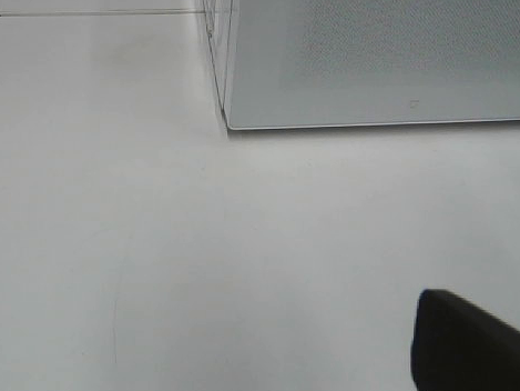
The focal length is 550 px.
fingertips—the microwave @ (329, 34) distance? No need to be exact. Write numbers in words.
Forty centimetres.
